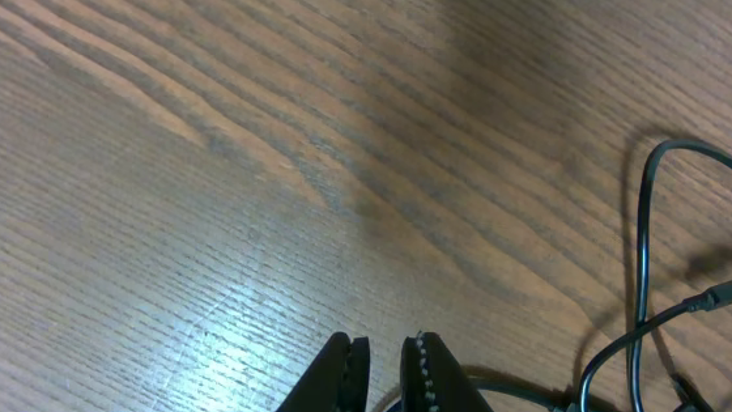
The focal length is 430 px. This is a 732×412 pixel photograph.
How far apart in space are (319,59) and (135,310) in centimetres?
14.0

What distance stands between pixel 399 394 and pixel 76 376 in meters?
0.145

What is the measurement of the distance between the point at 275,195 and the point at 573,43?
0.159 metres

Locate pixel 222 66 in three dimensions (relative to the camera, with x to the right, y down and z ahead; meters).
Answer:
(-0.064, -0.063, 0.194)

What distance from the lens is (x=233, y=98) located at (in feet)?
0.636

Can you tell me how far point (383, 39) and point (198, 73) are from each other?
85 millimetres

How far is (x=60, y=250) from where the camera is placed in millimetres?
192

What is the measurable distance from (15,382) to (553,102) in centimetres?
27.5

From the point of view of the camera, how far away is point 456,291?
198 millimetres

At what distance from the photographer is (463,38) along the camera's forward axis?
0.197m

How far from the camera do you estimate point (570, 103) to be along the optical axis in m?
0.200

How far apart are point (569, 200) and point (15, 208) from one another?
9.90 inches

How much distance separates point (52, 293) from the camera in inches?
7.55

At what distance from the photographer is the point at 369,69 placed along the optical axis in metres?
0.196

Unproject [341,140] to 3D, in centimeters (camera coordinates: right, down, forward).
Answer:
(-1.1, -3.0, 19.6)

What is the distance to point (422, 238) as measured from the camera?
0.648ft

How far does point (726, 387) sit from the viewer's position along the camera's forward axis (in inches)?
8.03

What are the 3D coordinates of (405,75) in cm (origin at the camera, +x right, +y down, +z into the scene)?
(1.9, -6.1, 19.7)
